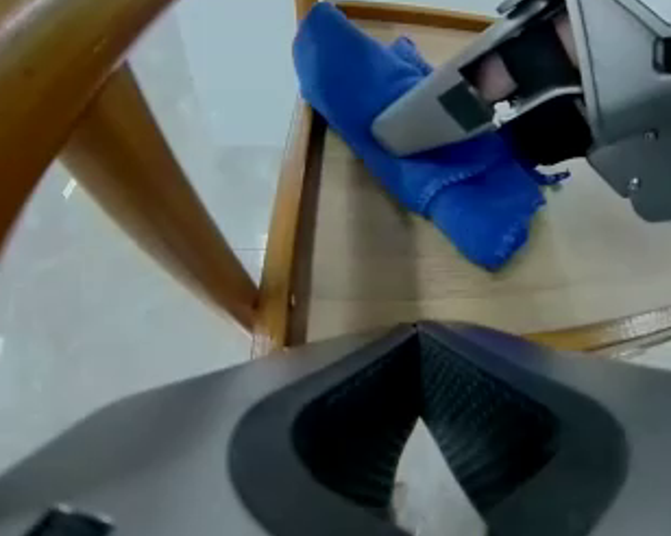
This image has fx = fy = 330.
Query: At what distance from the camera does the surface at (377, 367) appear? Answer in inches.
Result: approximately 3.0in
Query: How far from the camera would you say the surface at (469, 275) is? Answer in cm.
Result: approximately 15.2cm
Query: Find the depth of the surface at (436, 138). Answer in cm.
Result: approximately 13.1cm
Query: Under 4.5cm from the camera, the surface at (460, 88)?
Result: no
